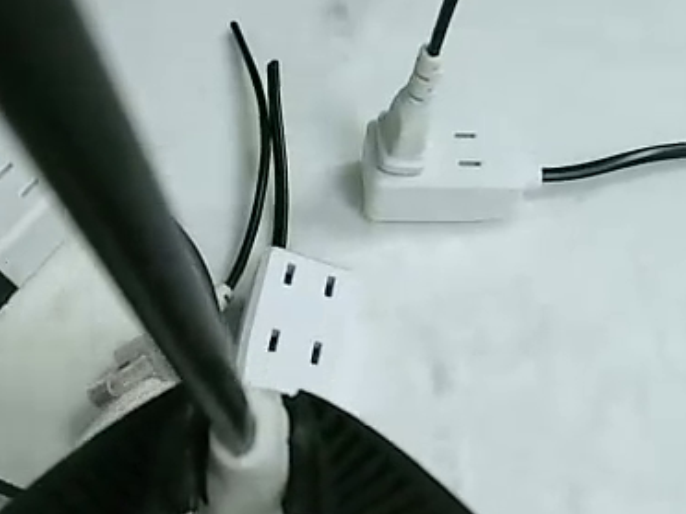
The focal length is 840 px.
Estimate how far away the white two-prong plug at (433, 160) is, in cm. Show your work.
True size ≈ 4.3 cm
Opposite edges: (369, 218), (468, 129)
Apparent size = sqrt((468 - 369)^2 + (218 - 129)^2) = 133 px
Distance from the camera = focal length * true size / apparent size = 840 * 4.3 / 133 = 27.2 cm
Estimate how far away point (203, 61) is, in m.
0.32
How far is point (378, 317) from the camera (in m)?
0.25
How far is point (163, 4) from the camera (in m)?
0.34
